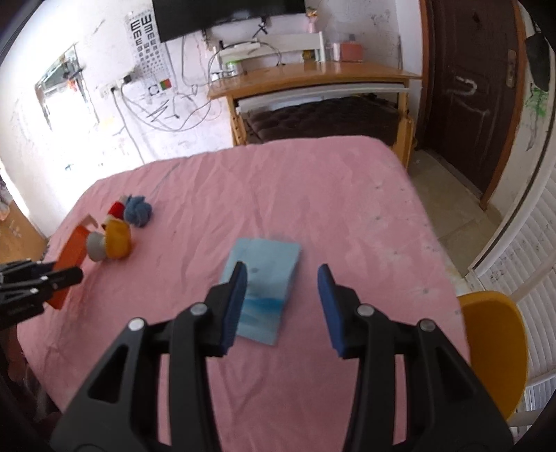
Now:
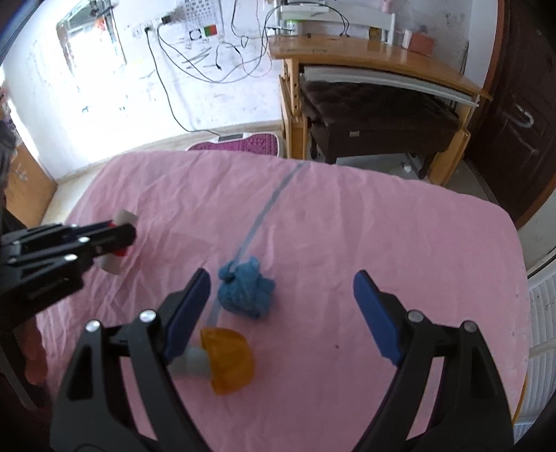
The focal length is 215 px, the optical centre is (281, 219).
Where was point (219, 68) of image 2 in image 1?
[178, 117]
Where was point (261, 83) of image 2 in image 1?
[216, 125]
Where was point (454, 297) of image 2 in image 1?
[266, 196]
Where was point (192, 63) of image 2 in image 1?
[154, 116]
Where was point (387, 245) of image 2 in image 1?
[218, 180]
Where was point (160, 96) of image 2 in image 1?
[131, 150]
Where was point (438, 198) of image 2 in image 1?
[273, 147]
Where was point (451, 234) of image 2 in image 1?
[277, 163]
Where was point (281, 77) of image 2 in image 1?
[232, 115]
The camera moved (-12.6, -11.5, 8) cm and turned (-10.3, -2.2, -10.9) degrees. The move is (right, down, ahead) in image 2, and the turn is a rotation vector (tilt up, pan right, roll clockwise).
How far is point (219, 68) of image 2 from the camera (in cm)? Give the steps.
Match in image 1: (178, 117)
Lens distortion: too large to triangulate
Estimated depth ≈ 105.5 cm
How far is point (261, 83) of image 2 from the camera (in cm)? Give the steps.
Match in image 1: (216, 125)
Lens distortion: too large to triangulate
Estimated depth ≈ 116.9 cm
